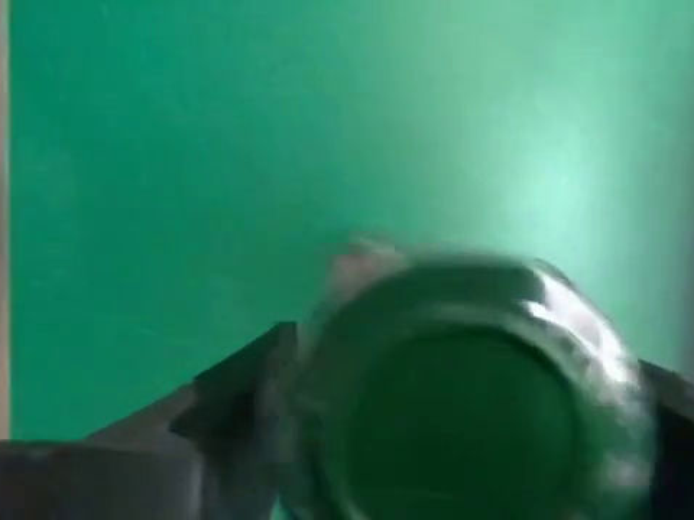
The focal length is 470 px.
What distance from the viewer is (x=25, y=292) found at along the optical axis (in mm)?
168

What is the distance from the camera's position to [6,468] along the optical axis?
3.6 centimetres

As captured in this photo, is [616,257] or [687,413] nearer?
[687,413]

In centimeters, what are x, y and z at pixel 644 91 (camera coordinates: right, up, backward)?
(9.5, 5.4, -14.5)

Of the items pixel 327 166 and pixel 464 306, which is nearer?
pixel 464 306

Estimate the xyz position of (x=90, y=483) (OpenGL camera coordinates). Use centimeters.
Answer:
(-2.1, -1.8, -3.9)

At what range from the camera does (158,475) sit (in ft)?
0.160

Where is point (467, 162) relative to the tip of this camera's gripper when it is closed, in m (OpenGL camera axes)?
(0.023, 0.051, -0.043)

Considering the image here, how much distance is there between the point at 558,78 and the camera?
0.147 metres

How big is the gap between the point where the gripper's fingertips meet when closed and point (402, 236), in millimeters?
54

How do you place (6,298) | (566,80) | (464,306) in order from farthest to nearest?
(6,298)
(566,80)
(464,306)

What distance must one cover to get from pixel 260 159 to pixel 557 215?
99 mm

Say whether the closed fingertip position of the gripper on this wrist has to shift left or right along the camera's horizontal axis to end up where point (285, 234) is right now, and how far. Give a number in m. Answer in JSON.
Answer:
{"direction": "left", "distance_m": 0.037}

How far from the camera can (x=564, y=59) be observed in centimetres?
14.6

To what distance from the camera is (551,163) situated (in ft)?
0.489

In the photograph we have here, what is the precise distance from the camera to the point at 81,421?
17.0 cm

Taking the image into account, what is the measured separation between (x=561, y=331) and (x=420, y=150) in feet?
0.341

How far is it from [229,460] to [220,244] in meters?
0.103

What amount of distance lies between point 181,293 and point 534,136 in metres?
0.128

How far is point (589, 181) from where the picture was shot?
0.148 meters

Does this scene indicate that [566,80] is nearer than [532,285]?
No

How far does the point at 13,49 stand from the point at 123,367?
113 mm

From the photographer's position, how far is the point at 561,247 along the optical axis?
5.93 inches

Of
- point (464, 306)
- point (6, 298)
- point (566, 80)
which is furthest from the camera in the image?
point (6, 298)

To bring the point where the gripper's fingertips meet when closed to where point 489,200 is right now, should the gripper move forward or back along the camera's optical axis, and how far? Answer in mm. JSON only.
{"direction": "forward", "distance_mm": 43}

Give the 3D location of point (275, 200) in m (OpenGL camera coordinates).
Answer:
(-0.024, 0.020, -0.158)

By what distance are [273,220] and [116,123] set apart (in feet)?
0.203
